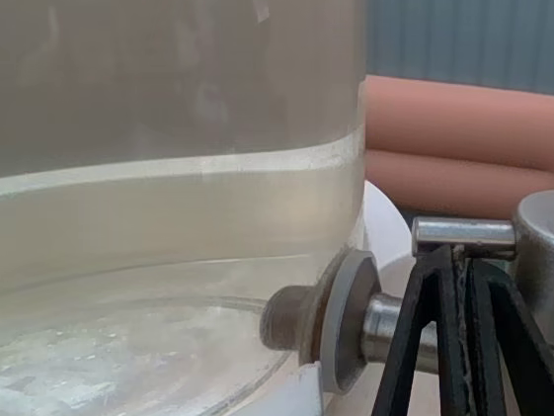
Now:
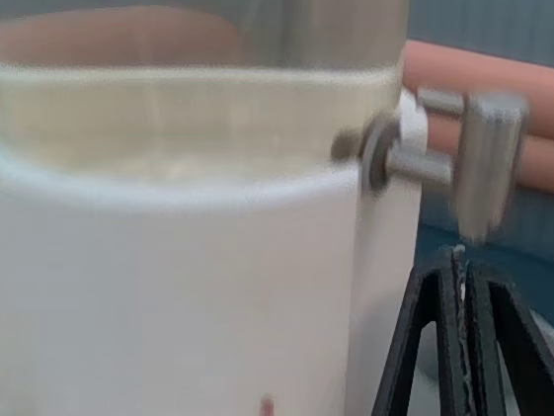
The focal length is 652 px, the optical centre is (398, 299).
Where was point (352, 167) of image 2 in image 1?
[309, 370]
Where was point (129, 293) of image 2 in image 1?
out of view
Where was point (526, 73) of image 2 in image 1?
[454, 96]
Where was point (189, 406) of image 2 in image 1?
out of view
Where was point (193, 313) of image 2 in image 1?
out of view
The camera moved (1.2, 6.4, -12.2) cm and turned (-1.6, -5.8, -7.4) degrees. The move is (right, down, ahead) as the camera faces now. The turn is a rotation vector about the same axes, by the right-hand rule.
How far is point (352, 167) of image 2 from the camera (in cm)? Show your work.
In image 1: (309, 370)
Lens distortion: small
With the camera's turn undone = (309, 370) rotated by (1.6, 5.8, 7.4) degrees = (368, 343)
Disparity in y = 343 − 167 = 176 px
Pixels from centre = 343 − 299 = 44 px
Depth = (focal length × move down − pixels from centre × move ahead) ÷ disparity = (652 × 6.4 − 44 × (-12.2)) ÷ 176 = (4172.8 − (-536.8)) ÷ 176 = 4709.6 ÷ 176 = 26.8 cm
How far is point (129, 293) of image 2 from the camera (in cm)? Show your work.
In image 1: out of view, so can't triangulate
Depth ≈ 26.1 cm
